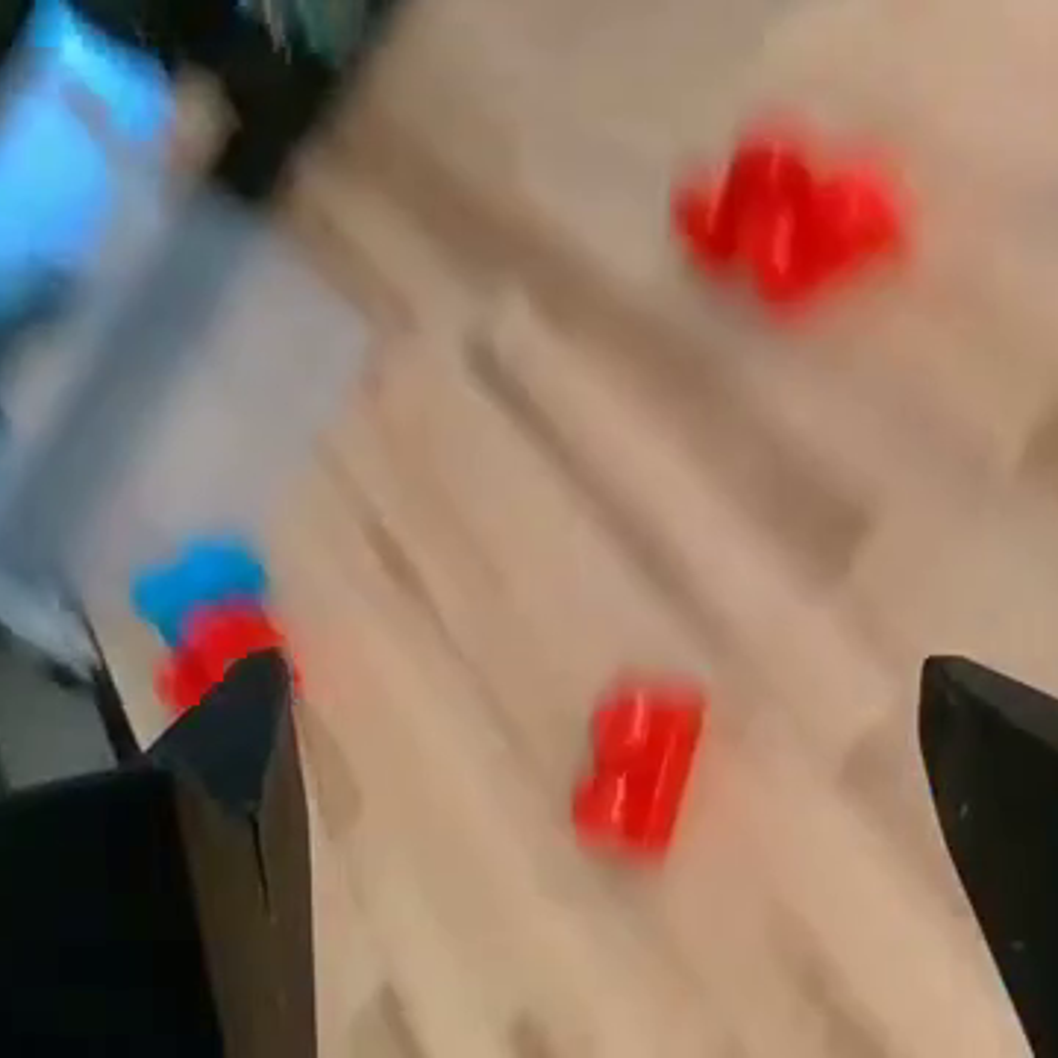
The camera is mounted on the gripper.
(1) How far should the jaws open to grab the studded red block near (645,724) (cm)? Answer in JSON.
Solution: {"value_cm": 4}
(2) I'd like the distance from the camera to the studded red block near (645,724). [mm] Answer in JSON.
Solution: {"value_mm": 357}
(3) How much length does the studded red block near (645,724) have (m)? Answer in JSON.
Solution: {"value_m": 0.06}
